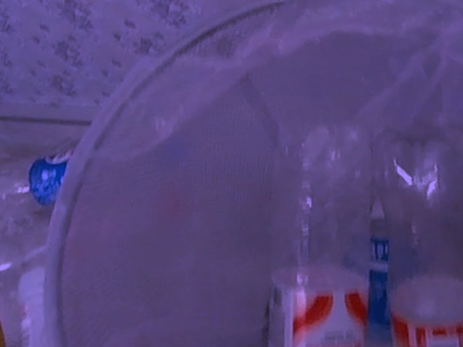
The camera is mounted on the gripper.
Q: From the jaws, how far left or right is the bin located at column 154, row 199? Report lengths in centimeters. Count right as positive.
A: -6.6
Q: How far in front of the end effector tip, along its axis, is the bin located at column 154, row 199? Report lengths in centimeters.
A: 20.1
